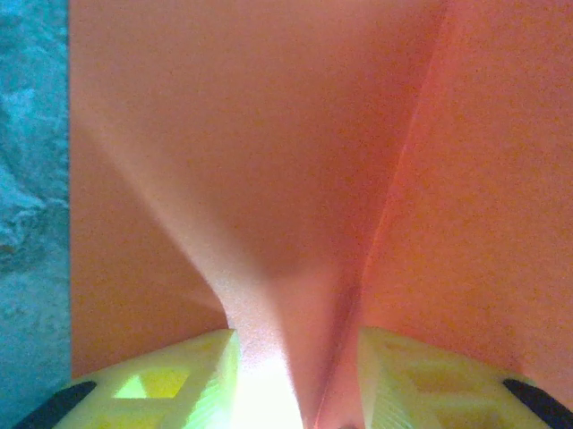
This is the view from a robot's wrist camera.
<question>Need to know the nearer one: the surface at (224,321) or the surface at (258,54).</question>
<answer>surface at (258,54)</answer>
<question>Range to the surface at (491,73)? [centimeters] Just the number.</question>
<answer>7.4</answer>
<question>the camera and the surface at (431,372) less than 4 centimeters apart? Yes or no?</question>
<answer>No.</answer>
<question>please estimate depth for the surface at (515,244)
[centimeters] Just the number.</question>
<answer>7.2</answer>
